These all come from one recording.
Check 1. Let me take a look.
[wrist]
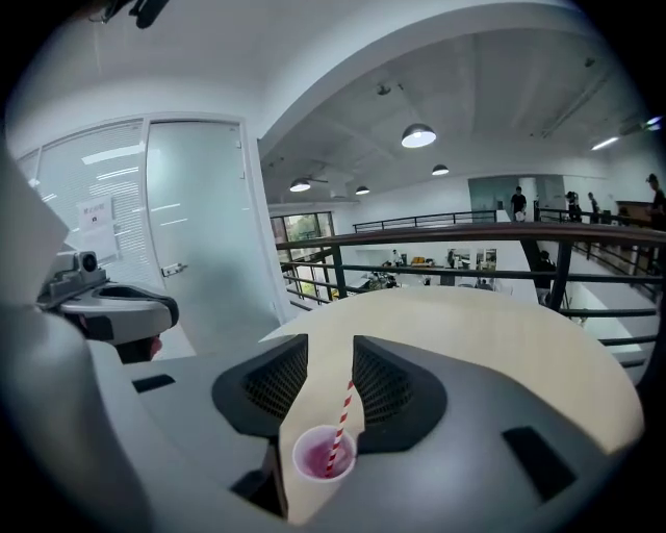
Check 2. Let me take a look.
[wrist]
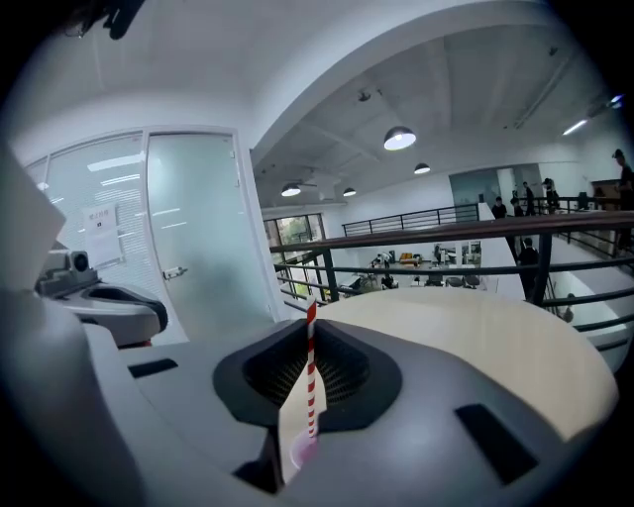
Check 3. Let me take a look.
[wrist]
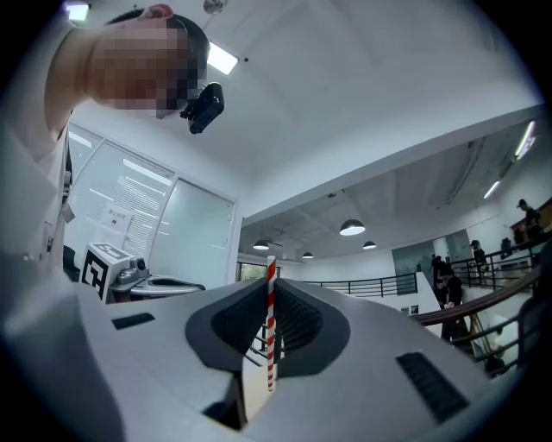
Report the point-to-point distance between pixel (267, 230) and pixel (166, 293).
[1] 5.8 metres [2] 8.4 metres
1
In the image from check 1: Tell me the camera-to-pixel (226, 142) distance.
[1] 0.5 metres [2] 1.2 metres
2
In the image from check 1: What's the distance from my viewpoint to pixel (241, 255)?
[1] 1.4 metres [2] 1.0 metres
1
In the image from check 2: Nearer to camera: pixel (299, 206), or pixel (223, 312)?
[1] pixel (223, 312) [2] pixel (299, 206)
1
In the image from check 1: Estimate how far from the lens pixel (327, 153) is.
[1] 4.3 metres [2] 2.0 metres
1
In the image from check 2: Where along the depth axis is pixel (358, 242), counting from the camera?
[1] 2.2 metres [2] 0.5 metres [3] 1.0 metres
3
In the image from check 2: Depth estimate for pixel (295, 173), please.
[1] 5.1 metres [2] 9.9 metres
1
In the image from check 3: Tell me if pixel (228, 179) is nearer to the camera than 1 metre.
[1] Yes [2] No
2
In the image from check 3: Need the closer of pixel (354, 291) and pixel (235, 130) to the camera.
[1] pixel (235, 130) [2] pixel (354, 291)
1
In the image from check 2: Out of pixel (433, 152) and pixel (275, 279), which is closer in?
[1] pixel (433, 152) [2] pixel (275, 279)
2
